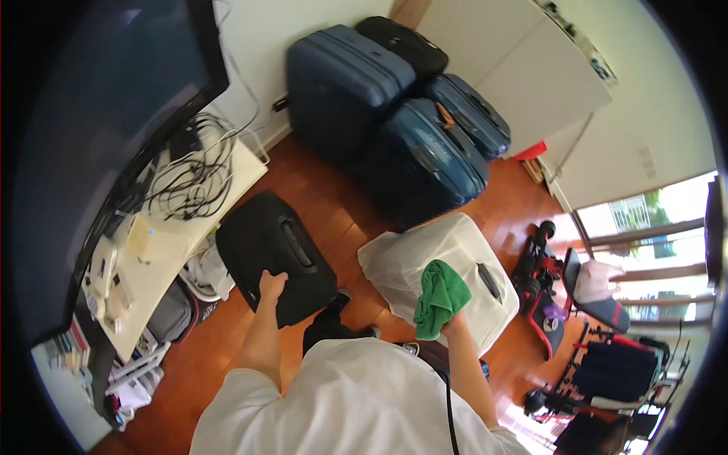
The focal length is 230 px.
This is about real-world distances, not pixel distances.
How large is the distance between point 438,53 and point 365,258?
119.7 cm

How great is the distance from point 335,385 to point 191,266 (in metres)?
0.972

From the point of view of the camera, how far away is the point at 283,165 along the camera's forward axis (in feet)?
3.986

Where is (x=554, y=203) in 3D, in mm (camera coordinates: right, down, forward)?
(2093, -352, 1982)

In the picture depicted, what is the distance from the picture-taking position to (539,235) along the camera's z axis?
5.200 feet

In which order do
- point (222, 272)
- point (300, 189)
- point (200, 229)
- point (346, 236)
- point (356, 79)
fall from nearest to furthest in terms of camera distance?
point (200, 229) → point (356, 79) → point (222, 272) → point (300, 189) → point (346, 236)

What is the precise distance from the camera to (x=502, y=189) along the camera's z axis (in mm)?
1735

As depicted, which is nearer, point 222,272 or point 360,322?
point 222,272

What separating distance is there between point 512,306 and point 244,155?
3.435ft

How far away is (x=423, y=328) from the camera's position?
51.2cm

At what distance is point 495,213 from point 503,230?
17.5 cm

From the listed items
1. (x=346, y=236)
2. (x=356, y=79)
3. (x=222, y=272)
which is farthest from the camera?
(x=346, y=236)

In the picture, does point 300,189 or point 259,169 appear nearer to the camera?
point 259,169

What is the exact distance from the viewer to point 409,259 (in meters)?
0.737

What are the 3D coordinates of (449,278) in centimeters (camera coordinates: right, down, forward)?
(18.7, 10.1, 50.7)

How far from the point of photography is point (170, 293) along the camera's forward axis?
2.201 feet

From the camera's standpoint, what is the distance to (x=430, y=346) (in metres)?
1.099

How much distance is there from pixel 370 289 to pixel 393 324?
26.3 cm

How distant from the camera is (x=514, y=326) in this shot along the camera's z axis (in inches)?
55.29

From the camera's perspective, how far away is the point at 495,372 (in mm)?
1521

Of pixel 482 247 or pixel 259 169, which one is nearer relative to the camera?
pixel 259 169

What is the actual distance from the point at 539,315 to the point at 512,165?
4.548 ft

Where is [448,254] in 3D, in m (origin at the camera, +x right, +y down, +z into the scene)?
(0.251, 0.063, 0.704)
